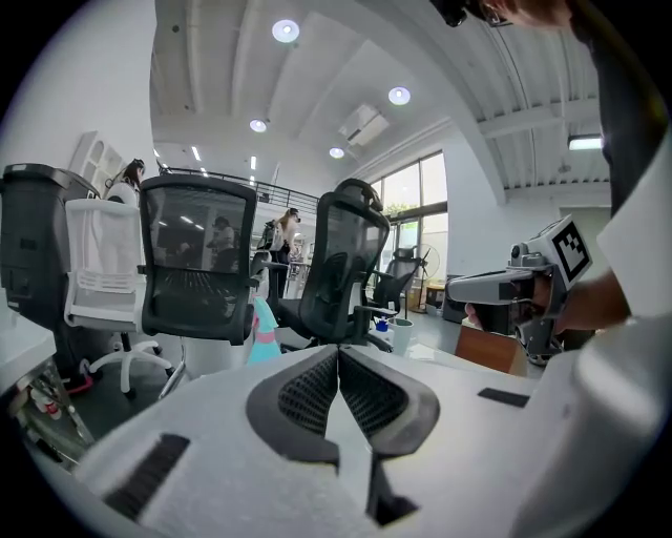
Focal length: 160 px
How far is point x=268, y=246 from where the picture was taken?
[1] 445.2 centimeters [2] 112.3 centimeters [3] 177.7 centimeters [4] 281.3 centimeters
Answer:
[3]
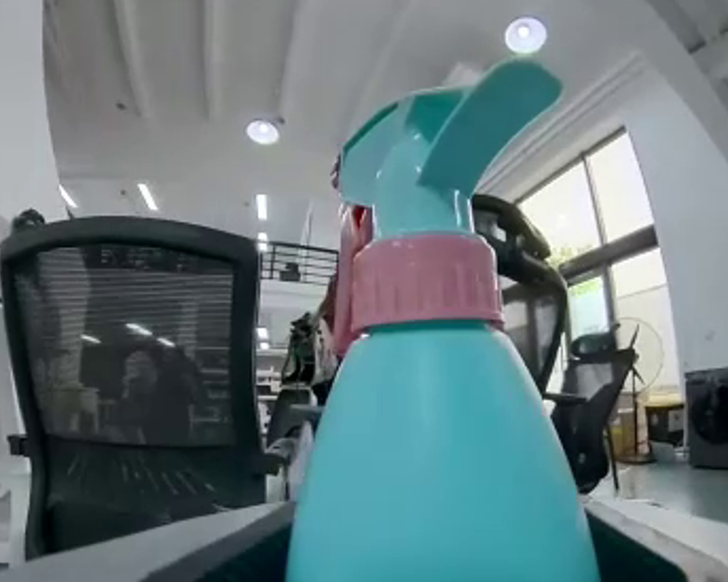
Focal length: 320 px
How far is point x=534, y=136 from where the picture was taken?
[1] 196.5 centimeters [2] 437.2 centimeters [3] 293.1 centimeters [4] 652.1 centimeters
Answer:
[2]
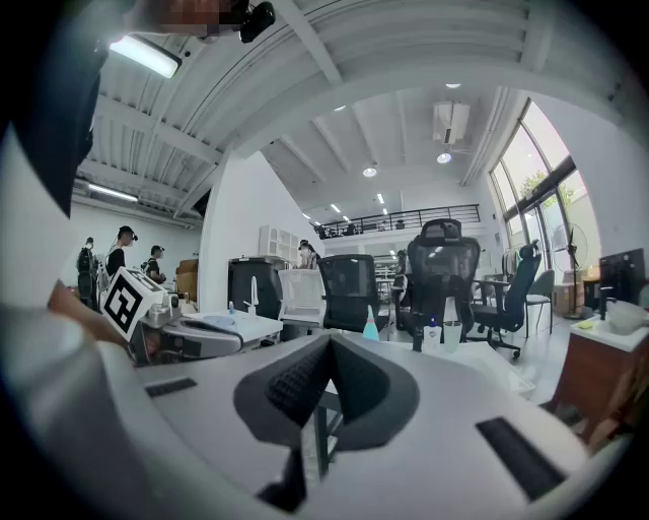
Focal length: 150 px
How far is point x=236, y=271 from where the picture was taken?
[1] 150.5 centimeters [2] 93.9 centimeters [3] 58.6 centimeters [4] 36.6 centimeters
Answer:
[1]
